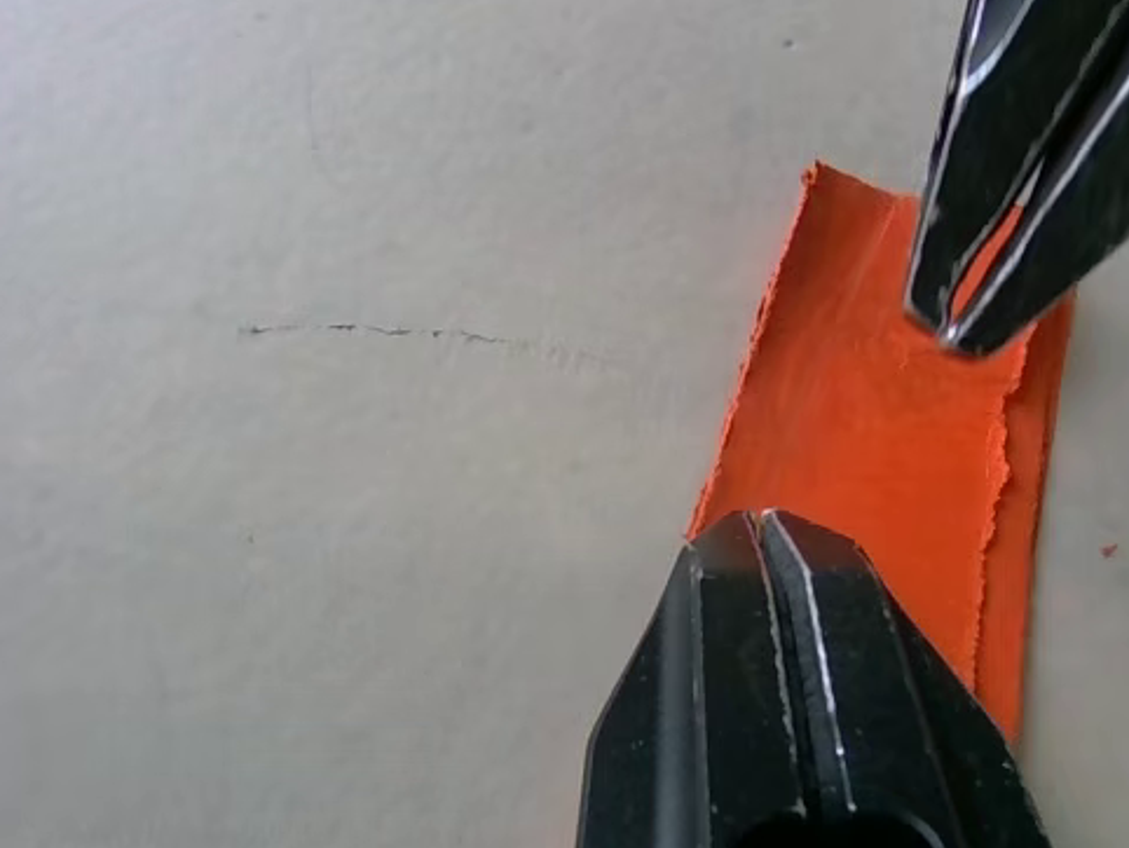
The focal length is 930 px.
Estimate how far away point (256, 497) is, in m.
0.106
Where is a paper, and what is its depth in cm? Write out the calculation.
Pixel: (886, 455)
Opposite edges: (736, 393), (1040, 490)
Apparent span = √((1040 - 736)² + (490 - 393)²) = 319 px
True span ≈ 3.9 cm
Depth = focal length · true span / apparent span = 930 · 3.9 / 319 = 11.4 cm
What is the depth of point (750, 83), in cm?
14.3
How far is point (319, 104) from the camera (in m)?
0.137
